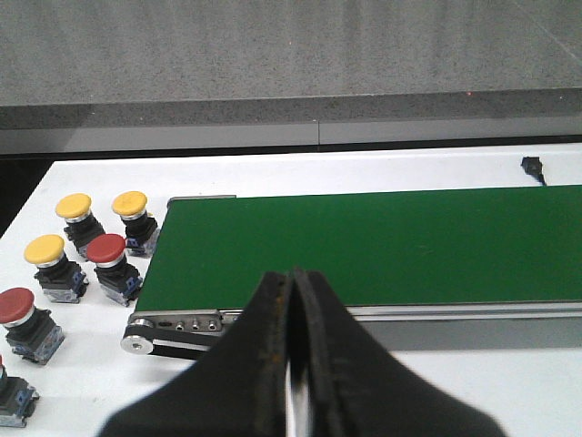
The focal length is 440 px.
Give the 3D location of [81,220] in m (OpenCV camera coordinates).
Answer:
(-0.237, 0.025, 0.506)

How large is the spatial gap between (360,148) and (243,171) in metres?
0.182

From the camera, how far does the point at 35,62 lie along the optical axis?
0.748m

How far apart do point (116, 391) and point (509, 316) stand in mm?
360

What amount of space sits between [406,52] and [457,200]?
325 millimetres

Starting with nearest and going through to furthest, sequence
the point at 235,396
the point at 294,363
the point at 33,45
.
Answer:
the point at 235,396 < the point at 294,363 < the point at 33,45

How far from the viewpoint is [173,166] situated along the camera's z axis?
0.674 meters

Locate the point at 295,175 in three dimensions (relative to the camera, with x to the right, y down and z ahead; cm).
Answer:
(0.5, -3.3, 64.0)

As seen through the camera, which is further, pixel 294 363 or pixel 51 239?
pixel 51 239

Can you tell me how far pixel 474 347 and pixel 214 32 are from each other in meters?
0.664

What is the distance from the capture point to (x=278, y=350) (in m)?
0.077

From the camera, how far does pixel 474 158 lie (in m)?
0.646

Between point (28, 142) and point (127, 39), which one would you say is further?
point (127, 39)

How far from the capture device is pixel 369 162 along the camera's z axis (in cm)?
65.3

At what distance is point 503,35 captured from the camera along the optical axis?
735 millimetres

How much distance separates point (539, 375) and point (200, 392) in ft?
1.420

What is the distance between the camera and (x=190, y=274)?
0.425m

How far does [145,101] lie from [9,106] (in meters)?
0.196

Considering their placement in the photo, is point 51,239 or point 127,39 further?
point 127,39

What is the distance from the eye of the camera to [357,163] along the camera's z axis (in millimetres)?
653

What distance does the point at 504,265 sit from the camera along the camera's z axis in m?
0.411

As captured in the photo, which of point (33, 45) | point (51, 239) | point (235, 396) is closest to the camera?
point (235, 396)

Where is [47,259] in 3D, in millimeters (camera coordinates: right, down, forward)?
(-242, 61, 445)
